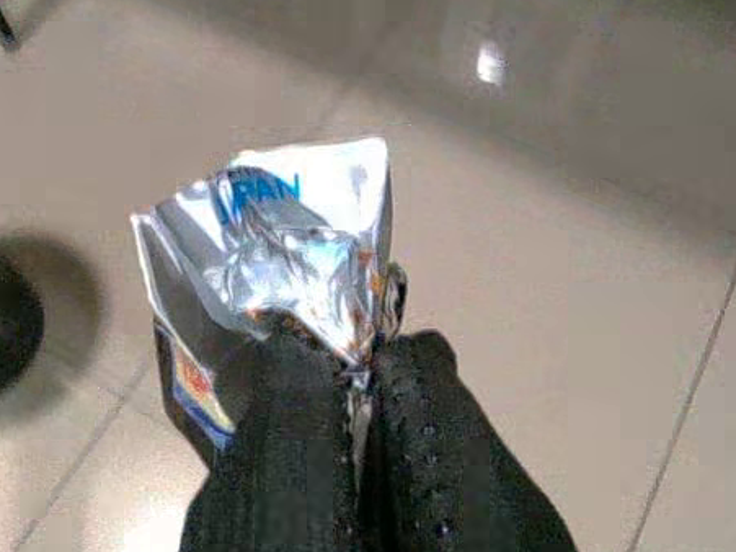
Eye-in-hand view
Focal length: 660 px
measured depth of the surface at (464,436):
7.0 cm.
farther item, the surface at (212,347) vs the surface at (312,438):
The surface at (212,347).
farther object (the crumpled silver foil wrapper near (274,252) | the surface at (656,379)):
The surface at (656,379).
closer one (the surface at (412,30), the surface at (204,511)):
The surface at (204,511).
